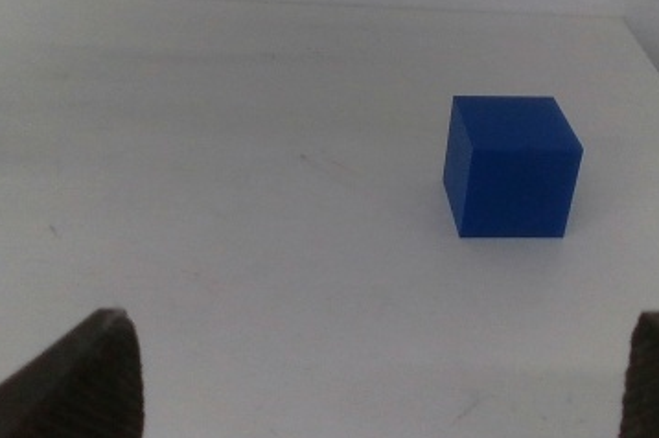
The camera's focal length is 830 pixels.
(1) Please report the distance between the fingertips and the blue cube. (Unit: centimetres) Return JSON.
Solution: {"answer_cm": 27.4}
